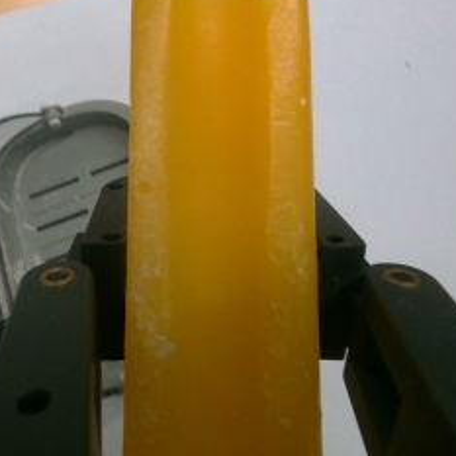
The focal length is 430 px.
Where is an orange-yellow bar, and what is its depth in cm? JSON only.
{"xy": [222, 333], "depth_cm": 7.1}
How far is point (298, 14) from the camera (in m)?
0.078
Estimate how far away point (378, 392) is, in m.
0.072
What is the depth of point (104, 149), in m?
0.198
